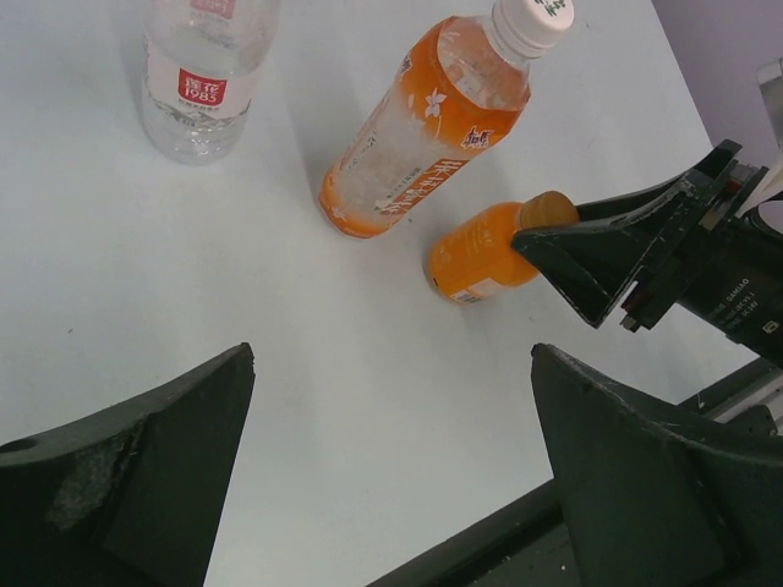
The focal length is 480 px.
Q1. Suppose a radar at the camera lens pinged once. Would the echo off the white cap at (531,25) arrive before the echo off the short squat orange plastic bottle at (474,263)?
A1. yes

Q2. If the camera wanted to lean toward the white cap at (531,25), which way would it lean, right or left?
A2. right

